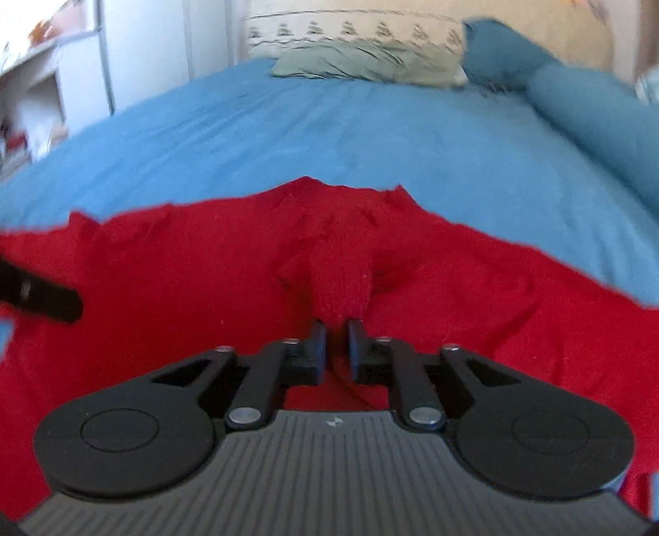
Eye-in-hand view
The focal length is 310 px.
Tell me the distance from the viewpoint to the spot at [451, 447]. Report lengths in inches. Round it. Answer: Approximately 2 inches.
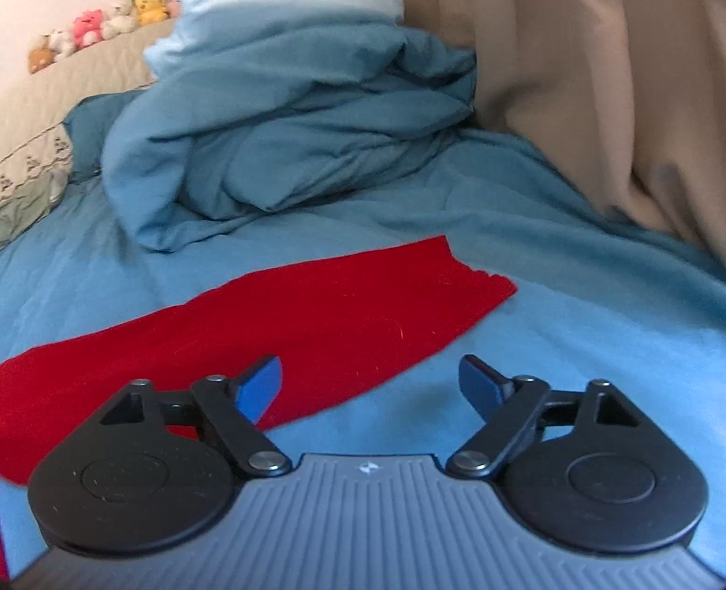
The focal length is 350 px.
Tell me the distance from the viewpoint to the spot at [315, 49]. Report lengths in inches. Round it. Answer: Approximately 11 inches.
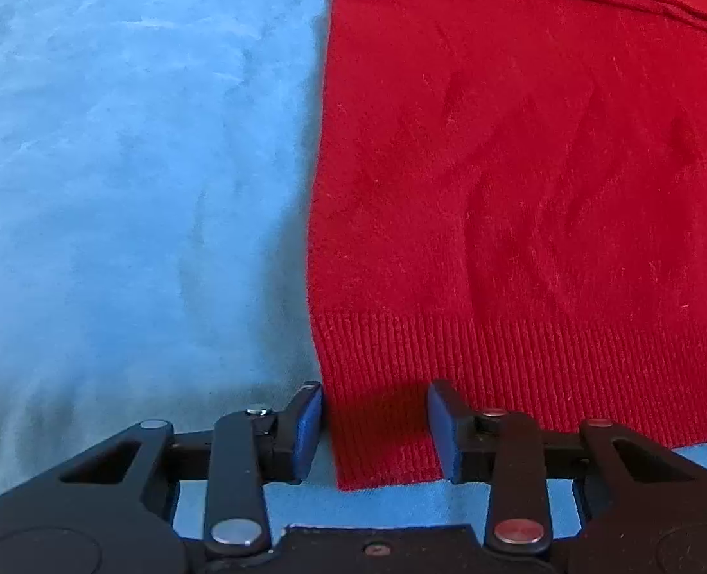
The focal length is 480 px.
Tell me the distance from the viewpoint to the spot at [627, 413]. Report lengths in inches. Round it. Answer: Approximately 6 inches.
